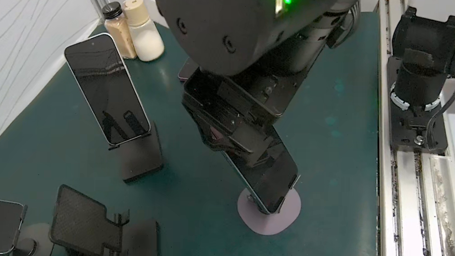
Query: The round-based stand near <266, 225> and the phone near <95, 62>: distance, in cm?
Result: 31.7 cm.
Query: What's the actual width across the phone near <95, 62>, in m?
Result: 0.072 m.
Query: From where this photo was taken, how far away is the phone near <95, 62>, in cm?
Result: 42.4 cm.
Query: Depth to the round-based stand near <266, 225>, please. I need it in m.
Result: 0.400 m.
